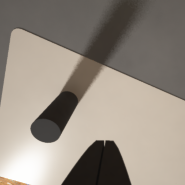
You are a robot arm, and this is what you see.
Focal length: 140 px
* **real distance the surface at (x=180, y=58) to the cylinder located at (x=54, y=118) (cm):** 16
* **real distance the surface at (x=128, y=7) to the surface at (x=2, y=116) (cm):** 23
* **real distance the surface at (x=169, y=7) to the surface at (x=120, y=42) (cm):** 7
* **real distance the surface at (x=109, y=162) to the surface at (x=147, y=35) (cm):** 15
